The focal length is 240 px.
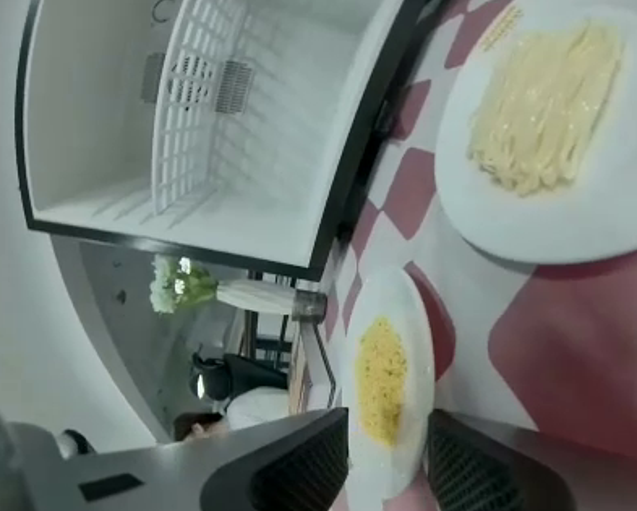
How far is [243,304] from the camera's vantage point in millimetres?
541

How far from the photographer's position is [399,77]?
246mm

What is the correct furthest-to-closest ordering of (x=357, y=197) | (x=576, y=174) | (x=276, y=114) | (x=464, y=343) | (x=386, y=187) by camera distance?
(x=276, y=114)
(x=357, y=197)
(x=386, y=187)
(x=464, y=343)
(x=576, y=174)

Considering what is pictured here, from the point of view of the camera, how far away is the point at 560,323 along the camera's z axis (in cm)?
5.0

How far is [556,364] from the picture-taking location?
0.047 metres

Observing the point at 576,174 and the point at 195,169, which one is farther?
the point at 195,169

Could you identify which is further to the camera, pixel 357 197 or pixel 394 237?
pixel 357 197

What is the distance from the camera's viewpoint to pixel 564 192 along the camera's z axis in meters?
0.055

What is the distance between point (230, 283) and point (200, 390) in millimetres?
859

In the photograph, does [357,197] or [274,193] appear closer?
[357,197]

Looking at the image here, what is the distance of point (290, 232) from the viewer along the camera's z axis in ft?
1.234

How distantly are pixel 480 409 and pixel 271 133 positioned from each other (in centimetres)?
48.3

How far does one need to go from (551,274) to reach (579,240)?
0.016 meters

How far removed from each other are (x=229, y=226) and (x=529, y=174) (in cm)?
35.4

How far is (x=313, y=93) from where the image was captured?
1.323ft

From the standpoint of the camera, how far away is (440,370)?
0.109 m

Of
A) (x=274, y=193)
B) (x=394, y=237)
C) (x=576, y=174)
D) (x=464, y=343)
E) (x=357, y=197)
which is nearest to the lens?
(x=576, y=174)

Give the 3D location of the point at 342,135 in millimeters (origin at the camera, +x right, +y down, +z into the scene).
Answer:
(21, -126, 253)

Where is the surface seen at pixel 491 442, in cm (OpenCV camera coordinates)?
(5.5, 6.2, 5.3)

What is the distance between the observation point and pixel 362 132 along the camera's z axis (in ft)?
0.821

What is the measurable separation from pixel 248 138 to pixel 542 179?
1.527ft

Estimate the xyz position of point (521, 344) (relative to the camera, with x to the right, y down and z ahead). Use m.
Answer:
(0.069, 0.030, 0.062)

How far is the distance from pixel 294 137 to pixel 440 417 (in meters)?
0.465
